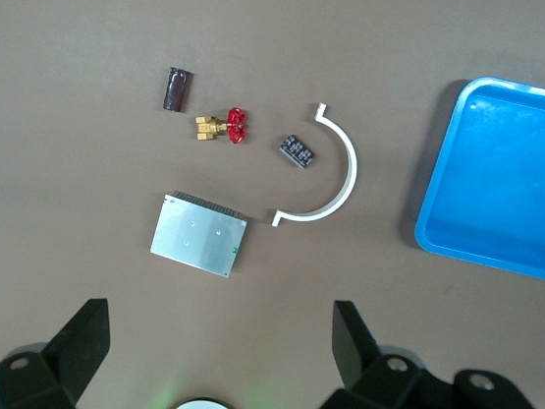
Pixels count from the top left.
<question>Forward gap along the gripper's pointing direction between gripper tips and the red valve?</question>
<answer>15.3 inches ahead.</answer>
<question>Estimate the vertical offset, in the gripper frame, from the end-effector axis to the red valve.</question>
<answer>Just 4.1 inches up.</answer>
